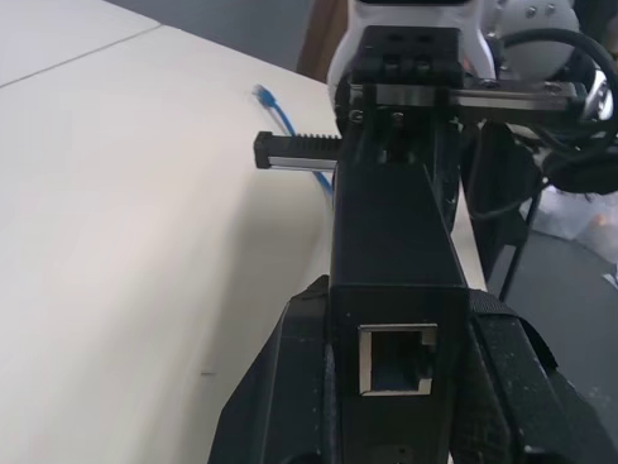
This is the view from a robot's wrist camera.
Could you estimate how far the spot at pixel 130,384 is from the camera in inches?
8.2 inches
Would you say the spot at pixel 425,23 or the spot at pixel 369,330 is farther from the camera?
the spot at pixel 425,23
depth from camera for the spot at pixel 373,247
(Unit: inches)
3.3 inches
